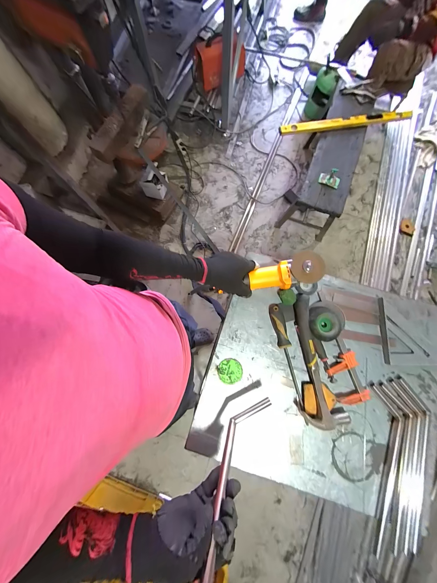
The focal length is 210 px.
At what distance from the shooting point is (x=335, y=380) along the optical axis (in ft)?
1.756

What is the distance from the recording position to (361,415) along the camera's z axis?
53.9cm

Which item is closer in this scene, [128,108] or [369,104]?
[128,108]

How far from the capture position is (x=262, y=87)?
75.92 inches

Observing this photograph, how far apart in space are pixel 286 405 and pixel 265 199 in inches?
59.74

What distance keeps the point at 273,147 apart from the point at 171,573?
2.255 metres

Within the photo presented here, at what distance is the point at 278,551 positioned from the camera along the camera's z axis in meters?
1.229

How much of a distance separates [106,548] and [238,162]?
2.051 meters

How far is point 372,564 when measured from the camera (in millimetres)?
1201

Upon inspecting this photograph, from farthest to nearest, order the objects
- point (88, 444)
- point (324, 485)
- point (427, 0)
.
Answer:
point (427, 0) → point (324, 485) → point (88, 444)

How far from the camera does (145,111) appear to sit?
3.326 ft

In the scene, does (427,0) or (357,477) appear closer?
(357,477)

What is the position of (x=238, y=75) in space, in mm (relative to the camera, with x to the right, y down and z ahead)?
(162, -1716, 1662)

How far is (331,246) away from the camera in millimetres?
1593

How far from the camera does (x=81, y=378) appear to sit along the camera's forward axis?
207 mm

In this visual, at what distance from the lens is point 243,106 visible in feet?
6.341

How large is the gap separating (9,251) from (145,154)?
1238 mm

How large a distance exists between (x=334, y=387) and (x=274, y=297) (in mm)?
282

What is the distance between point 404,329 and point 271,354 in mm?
372

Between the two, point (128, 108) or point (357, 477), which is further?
point (128, 108)

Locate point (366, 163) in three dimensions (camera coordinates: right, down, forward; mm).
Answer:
(1249, -1084, 1767)

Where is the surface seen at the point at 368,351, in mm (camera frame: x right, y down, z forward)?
(411, 164, 573)

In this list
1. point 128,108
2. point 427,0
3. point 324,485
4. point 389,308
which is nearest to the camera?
point 324,485
